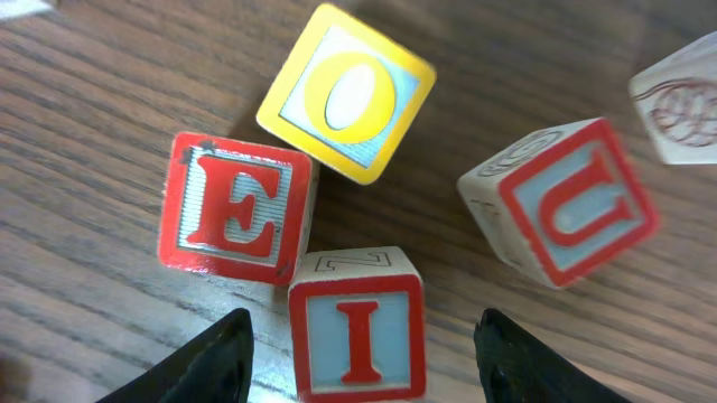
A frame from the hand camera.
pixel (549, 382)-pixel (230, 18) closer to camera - pixel (549, 382)
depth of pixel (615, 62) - 110 millimeters
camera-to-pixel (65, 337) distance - 110 millimeters
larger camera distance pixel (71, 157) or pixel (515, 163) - pixel (71, 157)
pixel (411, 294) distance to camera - 82 millimeters
